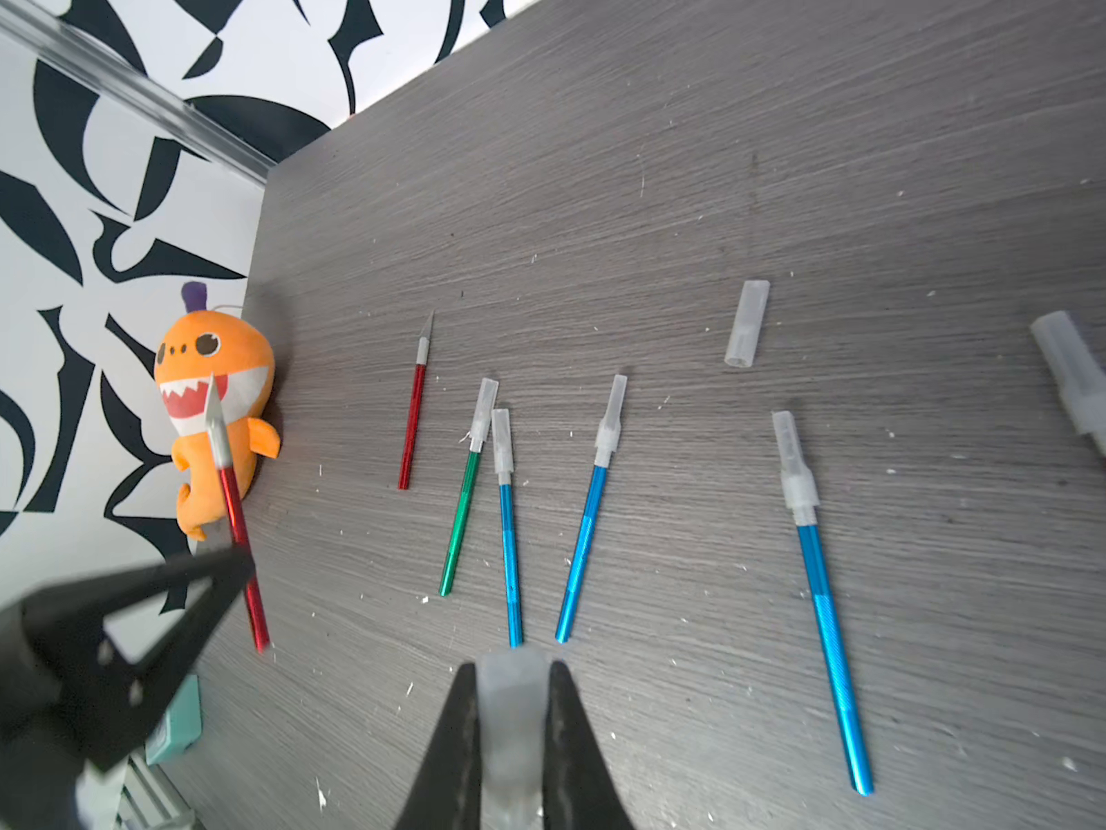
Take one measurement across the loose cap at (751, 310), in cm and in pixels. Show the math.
Actual size: about 4.5 cm
Opposite edges: (737, 366), (759, 279)
Size in the image = sqrt((759 - 737)^2 + (366 - 279)^2) = 90 px
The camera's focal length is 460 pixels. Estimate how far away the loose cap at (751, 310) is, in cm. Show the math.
Depth = focal length * actual size / size in the image = 460 * 4.5 / 90 = 23.0 cm
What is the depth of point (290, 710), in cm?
41.4
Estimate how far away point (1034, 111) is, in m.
0.189
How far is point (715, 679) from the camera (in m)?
0.220
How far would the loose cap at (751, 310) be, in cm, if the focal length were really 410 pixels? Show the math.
Depth = focal length * actual size / size in the image = 410 * 4.5 / 90 = 20.5 cm
